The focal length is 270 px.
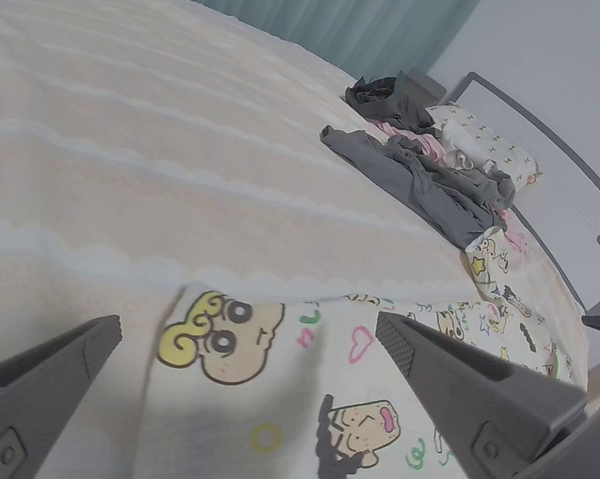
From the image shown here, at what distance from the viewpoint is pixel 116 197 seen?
0.12 metres

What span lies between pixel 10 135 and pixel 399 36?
1894 millimetres

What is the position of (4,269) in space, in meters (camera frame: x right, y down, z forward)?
(-0.115, 0.019, 0.069)

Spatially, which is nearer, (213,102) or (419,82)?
(213,102)

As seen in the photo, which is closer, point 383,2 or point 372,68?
point 383,2

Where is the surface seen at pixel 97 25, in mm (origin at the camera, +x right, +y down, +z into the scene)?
(-262, -279, 219)

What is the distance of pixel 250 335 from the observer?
9.9 centimetres

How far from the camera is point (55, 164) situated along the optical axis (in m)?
0.11

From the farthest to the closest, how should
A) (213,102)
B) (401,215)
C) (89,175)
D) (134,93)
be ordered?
1. (401,215)
2. (213,102)
3. (134,93)
4. (89,175)

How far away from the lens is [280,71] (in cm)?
45.2

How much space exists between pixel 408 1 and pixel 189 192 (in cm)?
179.9

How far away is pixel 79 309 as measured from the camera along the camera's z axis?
8.4cm

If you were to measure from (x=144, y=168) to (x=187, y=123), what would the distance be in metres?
0.08

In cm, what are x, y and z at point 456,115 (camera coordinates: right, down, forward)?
(90.7, -64.7, 133.3)

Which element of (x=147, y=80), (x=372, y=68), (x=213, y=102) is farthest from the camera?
(x=372, y=68)

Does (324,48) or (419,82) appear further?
(419,82)

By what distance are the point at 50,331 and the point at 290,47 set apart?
0.99m

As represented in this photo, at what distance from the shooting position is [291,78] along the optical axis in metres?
0.45

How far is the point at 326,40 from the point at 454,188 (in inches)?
49.47

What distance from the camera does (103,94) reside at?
15.9 cm

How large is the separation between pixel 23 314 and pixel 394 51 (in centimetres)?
196.1

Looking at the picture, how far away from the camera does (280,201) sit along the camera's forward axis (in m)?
0.20

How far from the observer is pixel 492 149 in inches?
48.19
